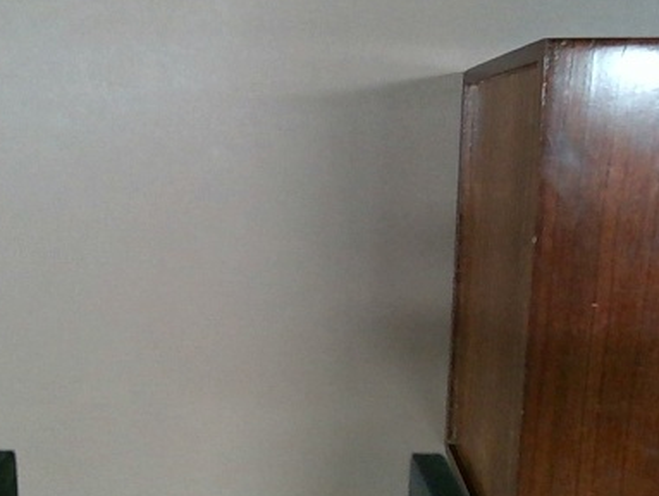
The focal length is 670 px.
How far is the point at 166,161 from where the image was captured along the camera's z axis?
0.60 meters

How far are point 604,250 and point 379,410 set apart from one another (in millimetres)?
304

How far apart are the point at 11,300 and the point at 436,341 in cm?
40.5

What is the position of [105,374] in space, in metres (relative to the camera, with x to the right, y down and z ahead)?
(-0.217, 0.123, 0.629)

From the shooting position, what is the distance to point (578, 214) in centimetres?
39.8

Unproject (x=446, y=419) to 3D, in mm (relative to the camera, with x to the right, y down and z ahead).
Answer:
(108, 160, 641)

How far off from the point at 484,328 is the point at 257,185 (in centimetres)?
23.2

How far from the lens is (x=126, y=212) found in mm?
603

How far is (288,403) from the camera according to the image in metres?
0.64

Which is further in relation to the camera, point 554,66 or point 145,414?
point 145,414

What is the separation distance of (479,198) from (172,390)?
1.095 feet

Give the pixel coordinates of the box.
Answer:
(637, 316)

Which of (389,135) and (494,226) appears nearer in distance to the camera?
(494,226)

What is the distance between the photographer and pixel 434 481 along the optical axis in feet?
0.45

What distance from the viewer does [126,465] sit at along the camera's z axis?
0.65 metres

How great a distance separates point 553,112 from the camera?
38.8 centimetres

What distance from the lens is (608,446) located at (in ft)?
1.38
